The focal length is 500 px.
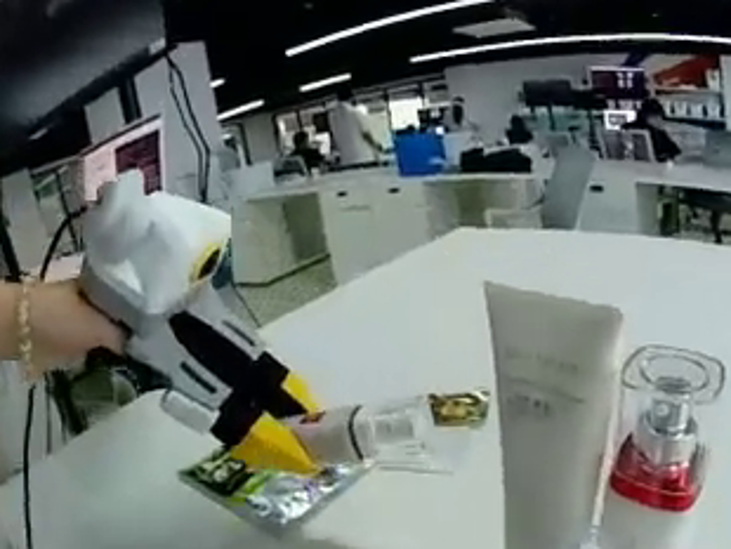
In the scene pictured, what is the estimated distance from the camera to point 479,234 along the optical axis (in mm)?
1206

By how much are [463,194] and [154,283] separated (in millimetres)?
2926

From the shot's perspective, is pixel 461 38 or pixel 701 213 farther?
pixel 461 38

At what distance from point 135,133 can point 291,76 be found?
5.47m

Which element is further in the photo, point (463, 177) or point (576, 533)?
point (463, 177)

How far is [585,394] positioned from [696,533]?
0.20 m

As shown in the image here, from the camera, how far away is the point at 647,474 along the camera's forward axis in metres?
0.15

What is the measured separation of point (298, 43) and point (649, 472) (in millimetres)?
5921

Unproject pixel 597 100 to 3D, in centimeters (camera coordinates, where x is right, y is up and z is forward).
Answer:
(238.9, 196.1, 466.5)

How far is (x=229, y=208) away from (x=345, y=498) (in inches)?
145.58

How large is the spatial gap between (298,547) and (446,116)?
6.02 meters

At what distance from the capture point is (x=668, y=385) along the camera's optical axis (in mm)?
147

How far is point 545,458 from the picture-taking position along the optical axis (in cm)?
18.7

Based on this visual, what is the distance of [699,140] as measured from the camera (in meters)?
3.14

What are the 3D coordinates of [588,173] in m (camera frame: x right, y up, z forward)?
(0.935, 0.473, 1.966)

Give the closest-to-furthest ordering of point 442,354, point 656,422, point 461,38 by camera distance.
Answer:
point 656,422, point 442,354, point 461,38

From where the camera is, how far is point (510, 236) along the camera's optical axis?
1.14 metres

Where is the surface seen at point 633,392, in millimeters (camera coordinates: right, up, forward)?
(97, -38, 159)

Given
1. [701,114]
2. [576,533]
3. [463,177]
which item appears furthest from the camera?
[701,114]

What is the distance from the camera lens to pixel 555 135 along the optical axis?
496.7 centimetres

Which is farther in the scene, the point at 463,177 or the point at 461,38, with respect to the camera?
the point at 461,38

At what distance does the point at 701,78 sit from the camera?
14.727 ft

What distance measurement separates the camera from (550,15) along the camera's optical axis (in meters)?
5.05
